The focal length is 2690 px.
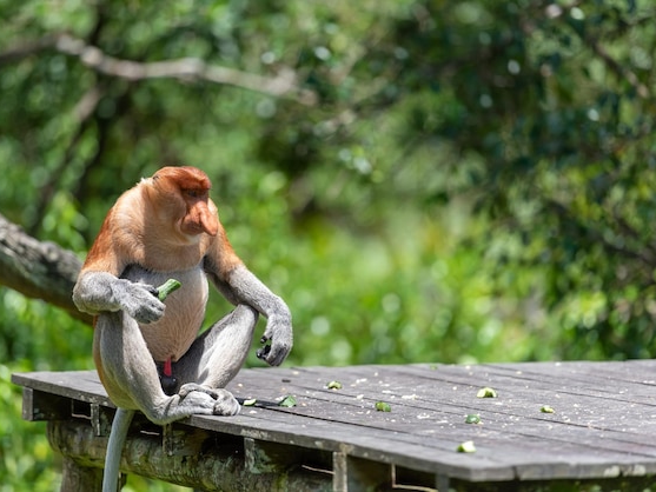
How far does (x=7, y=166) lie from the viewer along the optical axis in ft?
71.9

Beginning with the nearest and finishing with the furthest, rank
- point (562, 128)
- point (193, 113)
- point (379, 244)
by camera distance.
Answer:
point (562, 128)
point (193, 113)
point (379, 244)

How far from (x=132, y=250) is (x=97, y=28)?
38.3 feet

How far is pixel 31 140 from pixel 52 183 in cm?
237

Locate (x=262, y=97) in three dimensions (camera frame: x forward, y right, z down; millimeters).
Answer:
(21670, -531, -1200)

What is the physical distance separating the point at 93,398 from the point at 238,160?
13882 millimetres

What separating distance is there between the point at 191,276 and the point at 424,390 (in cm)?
135

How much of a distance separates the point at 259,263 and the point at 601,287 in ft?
12.4

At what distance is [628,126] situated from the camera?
14.9 m

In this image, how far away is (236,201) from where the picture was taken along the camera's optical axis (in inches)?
865

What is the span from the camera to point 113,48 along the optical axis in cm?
2067

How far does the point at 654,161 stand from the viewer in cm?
1433

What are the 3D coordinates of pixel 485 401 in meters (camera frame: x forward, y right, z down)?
(9.18, 0.54, 0.53)

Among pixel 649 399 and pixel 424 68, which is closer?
pixel 649 399

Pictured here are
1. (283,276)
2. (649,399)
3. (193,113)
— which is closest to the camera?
(649,399)

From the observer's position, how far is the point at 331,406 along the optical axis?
29.4ft

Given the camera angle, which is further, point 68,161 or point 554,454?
point 68,161

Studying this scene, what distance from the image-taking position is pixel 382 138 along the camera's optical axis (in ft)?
74.3

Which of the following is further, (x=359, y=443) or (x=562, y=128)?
(x=562, y=128)

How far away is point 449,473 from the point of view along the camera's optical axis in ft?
20.4

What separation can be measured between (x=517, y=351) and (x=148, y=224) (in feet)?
30.1

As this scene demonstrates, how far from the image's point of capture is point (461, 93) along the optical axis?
17019 mm

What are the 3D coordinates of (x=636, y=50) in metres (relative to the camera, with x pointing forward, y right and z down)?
(17.46, 2.00, -1.27)
